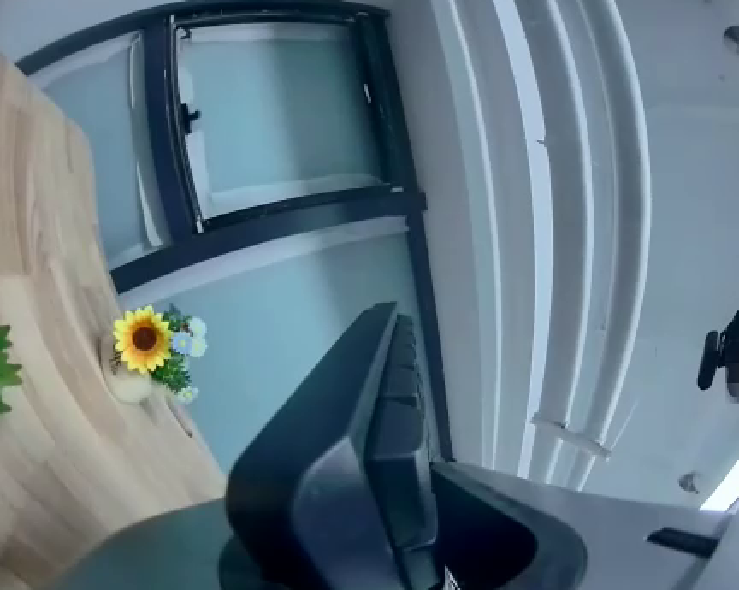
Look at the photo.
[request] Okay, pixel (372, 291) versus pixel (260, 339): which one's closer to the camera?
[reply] Pixel (260, 339)
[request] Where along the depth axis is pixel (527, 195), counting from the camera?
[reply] 34.0 inches
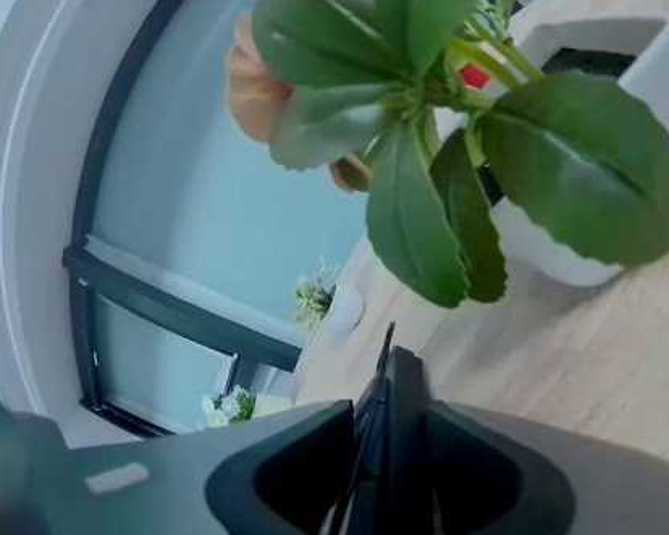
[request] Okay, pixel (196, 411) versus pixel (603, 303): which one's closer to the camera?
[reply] Pixel (603, 303)
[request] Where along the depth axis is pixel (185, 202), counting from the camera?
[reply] 32.7 inches
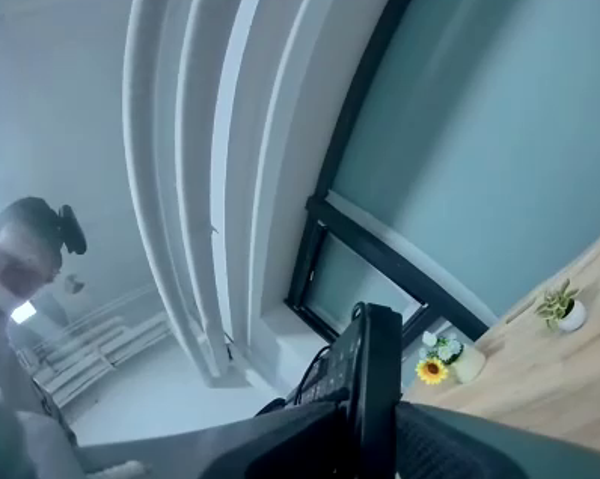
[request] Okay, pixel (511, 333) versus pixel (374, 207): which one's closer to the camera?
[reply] Pixel (511, 333)
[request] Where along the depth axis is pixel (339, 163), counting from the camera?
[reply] 46.7 inches
